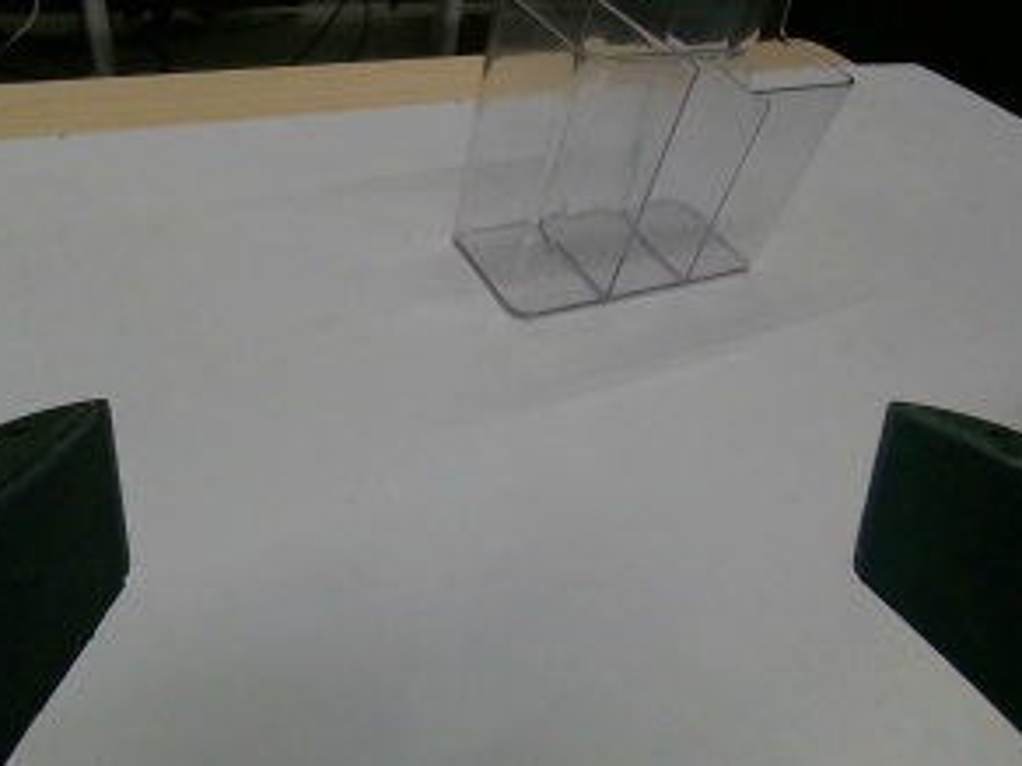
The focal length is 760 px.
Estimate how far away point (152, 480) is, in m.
0.221
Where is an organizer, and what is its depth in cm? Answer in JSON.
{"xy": [656, 113], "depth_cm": 24.9}
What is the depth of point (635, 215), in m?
0.280
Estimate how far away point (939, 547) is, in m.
0.082
